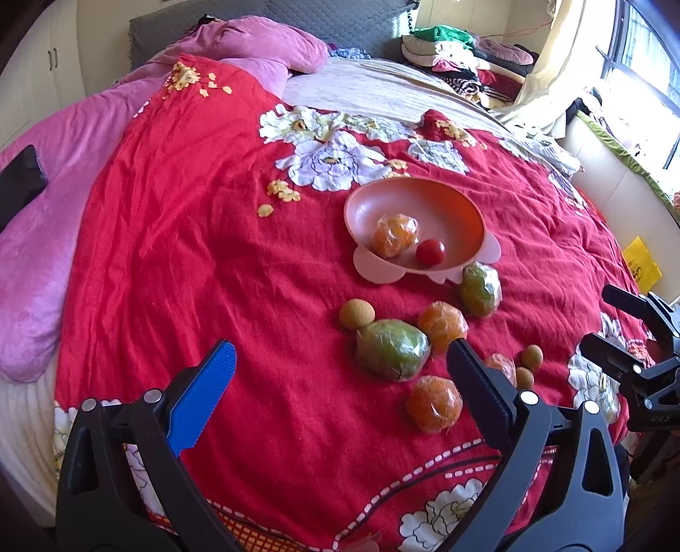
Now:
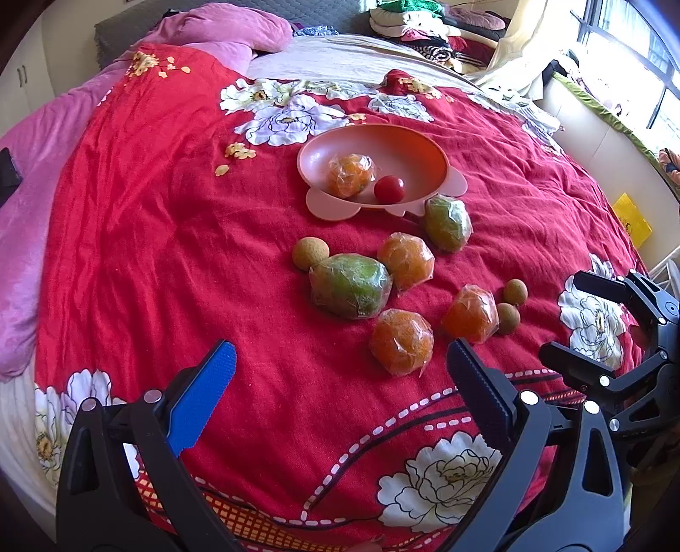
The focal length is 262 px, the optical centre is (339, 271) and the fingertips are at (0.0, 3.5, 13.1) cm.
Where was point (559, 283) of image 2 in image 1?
[571, 347]
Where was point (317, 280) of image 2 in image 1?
[365, 346]
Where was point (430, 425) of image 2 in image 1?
[450, 473]
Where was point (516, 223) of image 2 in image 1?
[540, 289]
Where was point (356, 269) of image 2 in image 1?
[403, 340]
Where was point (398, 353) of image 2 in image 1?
[433, 416]
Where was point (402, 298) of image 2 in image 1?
[436, 361]
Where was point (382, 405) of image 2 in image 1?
[412, 456]
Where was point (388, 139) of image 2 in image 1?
[429, 195]
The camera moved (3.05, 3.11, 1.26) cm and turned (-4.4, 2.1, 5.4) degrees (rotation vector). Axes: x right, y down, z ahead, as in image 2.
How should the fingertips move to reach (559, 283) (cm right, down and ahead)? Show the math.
Same point in image 1: (571, 347)
Lens distortion: too large to triangulate
Estimated depth ≈ 18.7 cm
Right of the camera ≈ 21.4 cm
Down from the camera ≈ 1.2 cm
From the fingertips = (right, down, depth) - fingertips = (21.4, 1.2, 18.7) - (0.0, 3.5, 13.1) = (21.4, -2.3, 5.6) cm
Between the fingers? no
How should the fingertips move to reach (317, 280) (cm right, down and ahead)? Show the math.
Same point in image 1: (365, 346)
Lens distortion: small
With the camera's turn undone = (365, 346) rotated by (4.4, -2.1, -5.4) degrees = (361, 322)
Shift in x = 361 - 317 = 44 px
Pixels from centre = 361 - 339 = 22 px
Depth = (focal length * move right - pixels from centre * move ahead) / shift = (262 * 3.05 - 22 * 1.26) / 44 = (799.1 - 27.72) / 44 = 771.38 / 44 = 17.5 cm
Right of the camera = (x - centre x) * depth / focal length = (317 - 339) * 17.5 / 262 = -1.5 cm
Down from the camera = (y - centre y) * depth / focal length = (280 - 271) * 17.5 / 262 = 0.6 cm
From the fingertips = (right, down, depth) - fingertips = (-1.5, 0.6, 17.5) - (0.0, 3.5, 13.1) = (-1.5, -2.9, 4.4) cm
Between the fingers? no
